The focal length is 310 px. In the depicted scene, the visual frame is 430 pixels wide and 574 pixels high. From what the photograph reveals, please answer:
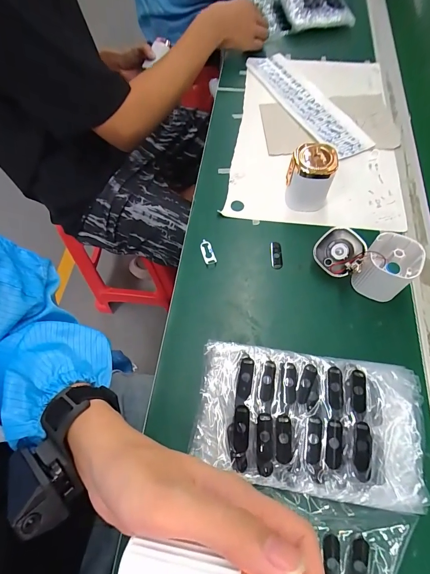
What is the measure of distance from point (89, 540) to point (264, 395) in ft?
1.019

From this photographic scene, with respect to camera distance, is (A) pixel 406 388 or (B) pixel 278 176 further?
(B) pixel 278 176

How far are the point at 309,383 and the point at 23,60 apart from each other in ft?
1.820

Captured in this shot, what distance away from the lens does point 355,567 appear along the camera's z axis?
0.273 metres

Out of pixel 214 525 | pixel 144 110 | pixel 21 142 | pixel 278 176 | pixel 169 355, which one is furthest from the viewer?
pixel 21 142

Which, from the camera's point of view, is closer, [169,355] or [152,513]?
[152,513]

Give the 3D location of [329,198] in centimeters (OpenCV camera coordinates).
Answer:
(16.4, -12.7, 45.0)

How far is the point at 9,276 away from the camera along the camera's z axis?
284mm

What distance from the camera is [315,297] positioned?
0.388 m

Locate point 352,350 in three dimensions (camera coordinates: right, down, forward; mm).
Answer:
(159, 73, 362)

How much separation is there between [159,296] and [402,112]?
0.794 metres

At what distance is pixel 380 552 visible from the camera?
27.2 centimetres

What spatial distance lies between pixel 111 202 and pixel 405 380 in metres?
0.608

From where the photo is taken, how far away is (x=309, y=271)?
0.400 metres

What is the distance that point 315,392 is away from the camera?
0.306 meters

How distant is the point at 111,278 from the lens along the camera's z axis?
116.6 centimetres

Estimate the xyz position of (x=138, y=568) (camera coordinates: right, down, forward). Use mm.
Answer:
(-37, 138, 153)

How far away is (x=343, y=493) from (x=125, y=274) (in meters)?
0.999

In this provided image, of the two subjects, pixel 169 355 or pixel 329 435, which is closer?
pixel 329 435

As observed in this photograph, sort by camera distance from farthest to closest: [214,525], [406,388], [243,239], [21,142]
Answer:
1. [21,142]
2. [243,239]
3. [406,388]
4. [214,525]

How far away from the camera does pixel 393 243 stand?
0.356 metres

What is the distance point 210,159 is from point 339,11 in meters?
0.460

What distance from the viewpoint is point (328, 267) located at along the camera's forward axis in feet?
1.281
